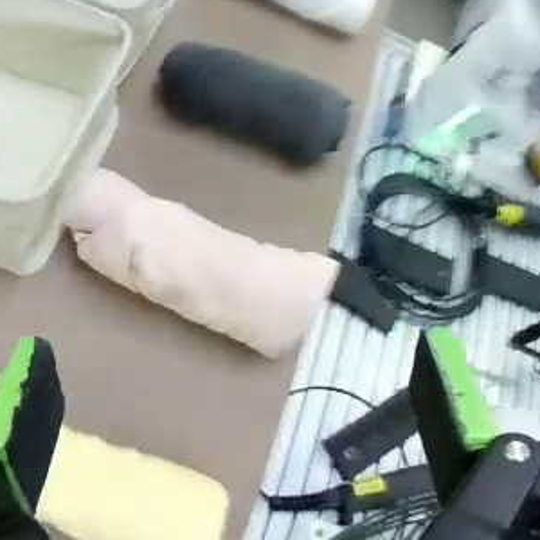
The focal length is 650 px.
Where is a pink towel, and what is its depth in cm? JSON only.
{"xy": [254, 292], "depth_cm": 55.4}
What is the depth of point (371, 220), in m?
0.892
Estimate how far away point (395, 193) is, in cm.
94.0
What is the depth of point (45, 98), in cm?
66.4
